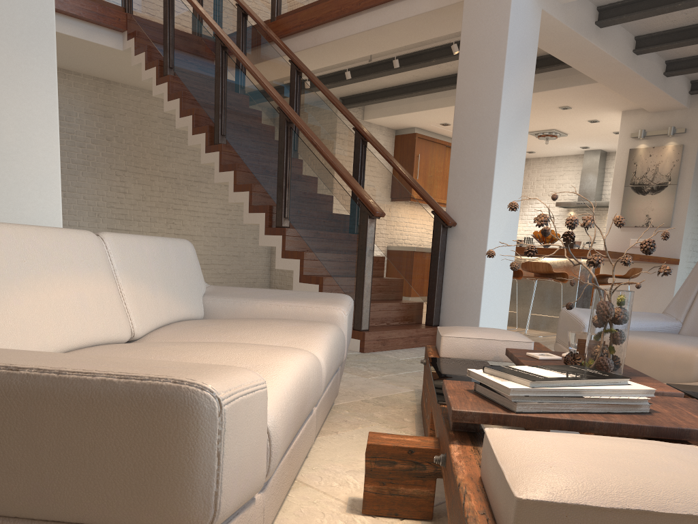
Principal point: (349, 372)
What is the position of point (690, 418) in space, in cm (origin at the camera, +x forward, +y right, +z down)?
(142, 82, 11)

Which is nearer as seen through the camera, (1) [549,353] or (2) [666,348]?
(1) [549,353]

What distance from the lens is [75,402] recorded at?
35.9 inches

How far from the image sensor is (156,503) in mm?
929

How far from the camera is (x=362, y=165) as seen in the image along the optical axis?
5.59 metres

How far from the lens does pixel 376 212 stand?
4.30m

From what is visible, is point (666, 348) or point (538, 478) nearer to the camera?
point (538, 478)

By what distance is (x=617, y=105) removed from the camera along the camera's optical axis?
765cm

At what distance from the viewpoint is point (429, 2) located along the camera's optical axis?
5.22 meters

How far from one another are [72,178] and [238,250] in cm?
279

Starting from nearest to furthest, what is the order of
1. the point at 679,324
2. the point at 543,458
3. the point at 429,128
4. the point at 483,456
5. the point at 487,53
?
the point at 543,458 → the point at 483,456 → the point at 679,324 → the point at 487,53 → the point at 429,128

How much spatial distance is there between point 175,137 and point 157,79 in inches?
104

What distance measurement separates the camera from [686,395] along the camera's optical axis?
6.40 ft

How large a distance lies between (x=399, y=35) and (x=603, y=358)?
5151 millimetres

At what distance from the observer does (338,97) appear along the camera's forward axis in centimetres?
893

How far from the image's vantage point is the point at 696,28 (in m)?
5.62

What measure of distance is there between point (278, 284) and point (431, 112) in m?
3.75

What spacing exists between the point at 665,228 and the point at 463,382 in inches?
288

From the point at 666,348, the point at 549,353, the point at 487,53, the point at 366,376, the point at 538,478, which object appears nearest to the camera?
the point at 538,478

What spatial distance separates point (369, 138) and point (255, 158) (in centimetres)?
106

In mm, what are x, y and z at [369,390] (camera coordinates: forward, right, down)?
(3268, 111, 97)

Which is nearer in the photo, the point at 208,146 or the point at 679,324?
the point at 679,324

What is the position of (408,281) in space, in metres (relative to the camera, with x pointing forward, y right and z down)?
(5.35, 0.54, -0.82)
